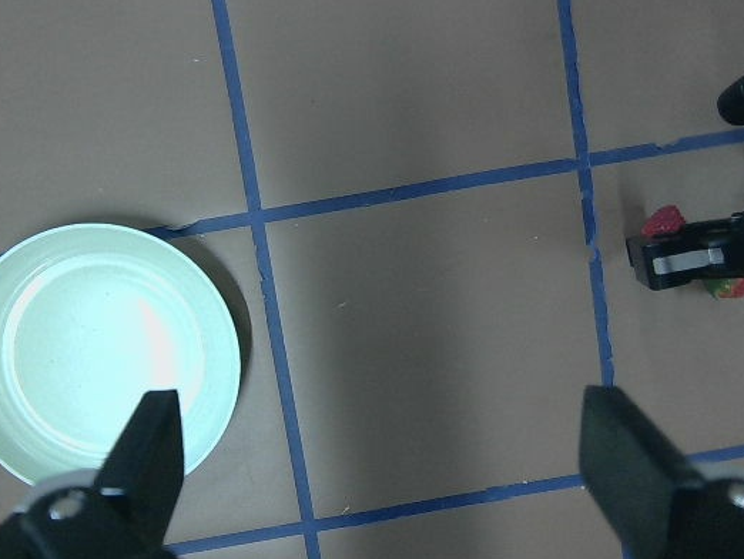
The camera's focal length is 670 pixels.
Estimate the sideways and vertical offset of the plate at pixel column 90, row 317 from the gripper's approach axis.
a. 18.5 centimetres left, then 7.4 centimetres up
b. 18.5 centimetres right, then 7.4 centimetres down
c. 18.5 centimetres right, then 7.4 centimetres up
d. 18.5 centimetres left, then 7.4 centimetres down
d
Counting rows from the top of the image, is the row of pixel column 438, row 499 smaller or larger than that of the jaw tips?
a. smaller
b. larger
b
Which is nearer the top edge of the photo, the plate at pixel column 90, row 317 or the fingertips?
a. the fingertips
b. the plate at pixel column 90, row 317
b
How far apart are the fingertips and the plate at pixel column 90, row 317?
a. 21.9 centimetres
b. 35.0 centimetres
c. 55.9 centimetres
b
